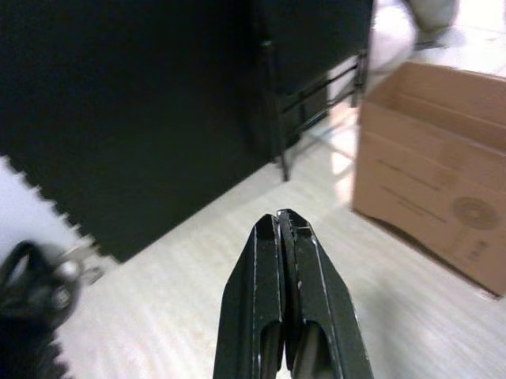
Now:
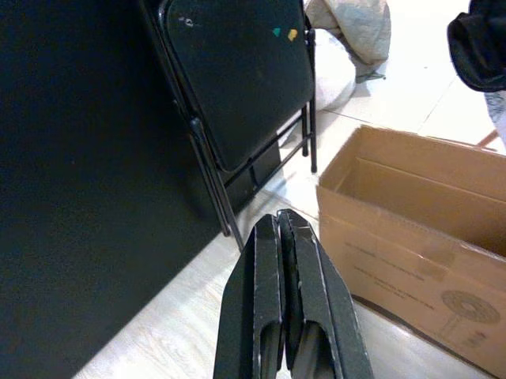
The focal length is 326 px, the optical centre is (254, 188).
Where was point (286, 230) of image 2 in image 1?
on the gripper
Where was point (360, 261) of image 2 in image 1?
[388, 178]
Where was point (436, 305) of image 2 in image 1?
[448, 217]
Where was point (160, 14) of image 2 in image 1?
out of view
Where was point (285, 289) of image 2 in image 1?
on the gripper
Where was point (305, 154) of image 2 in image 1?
[353, 105]
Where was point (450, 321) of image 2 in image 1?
[458, 236]
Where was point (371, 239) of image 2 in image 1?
[399, 151]
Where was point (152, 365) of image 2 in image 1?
[201, 253]
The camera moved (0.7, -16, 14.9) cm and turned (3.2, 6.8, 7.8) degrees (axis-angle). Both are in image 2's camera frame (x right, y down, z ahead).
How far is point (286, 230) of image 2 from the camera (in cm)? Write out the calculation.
In image 1: it moves with the camera, so can't triangulate
Depth: about 9.0 cm
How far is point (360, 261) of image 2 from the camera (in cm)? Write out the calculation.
In image 1: (388, 178)
Lens distortion: small
Corrected for the turn = (388, 178) rotated by (-3.2, -6.8, -7.8) degrees = (343, 181)
Parallax in y = 181 - 261 = -80 px
Pixels from centre = 181 - 188 = -7 px
Depth = (focal length * move down - pixels from centre * move ahead) / parallax = (326 * (-16) - (-7) * 14.9) / (-80) = (-5216 - (-104.3)) / (-80) = -5111.7 / (-80) = 63.9 cm
